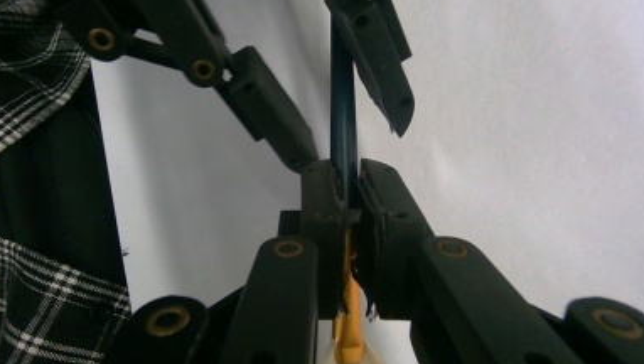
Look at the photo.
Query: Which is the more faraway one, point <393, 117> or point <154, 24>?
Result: Point <393, 117>
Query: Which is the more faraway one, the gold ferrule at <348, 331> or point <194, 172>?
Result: Point <194, 172>
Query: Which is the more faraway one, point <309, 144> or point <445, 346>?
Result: Point <309, 144>
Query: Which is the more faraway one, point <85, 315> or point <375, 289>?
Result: Point <85, 315>
